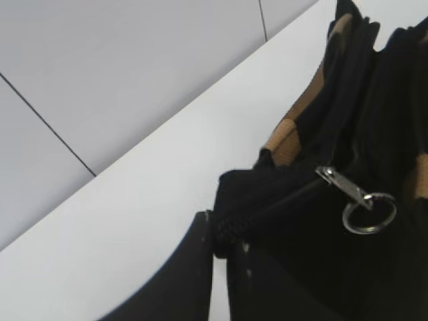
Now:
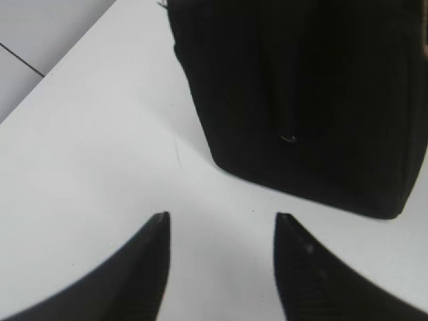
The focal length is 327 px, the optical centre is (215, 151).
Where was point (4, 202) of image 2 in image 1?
[1, 293]
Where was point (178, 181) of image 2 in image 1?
hidden
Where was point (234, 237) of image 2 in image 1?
out of view
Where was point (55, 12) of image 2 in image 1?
[91, 116]
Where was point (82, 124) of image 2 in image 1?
[96, 222]
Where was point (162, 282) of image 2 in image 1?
on the gripper
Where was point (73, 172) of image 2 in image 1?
[78, 272]
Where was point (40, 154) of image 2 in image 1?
[48, 248]
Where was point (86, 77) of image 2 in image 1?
[108, 178]
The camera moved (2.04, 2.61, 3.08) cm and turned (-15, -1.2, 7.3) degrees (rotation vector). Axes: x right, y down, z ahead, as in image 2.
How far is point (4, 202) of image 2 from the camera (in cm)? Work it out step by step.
Match in image 1: (1, 293)
Lens distortion: small
With the camera's turn undone = (1, 293) rotated by (15, 1.2, -7.3) degrees = (40, 221)
Disparity in x = 40 − 4 = 36 px
Pixels from centre = 40 − 215 = -175 px
Depth = (focal length × move right − pixels from centre × move ahead) ÷ disparity = (327 × 2.04 − (-175) × 3.08) ÷ 36 = (667.08 − (-539)) ÷ 36 = 1206.08 ÷ 36 = 33.5 cm
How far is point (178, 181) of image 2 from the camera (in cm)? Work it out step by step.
Match in image 1: hidden, so can't triangulate
Estimated depth ≈ 28.9 cm
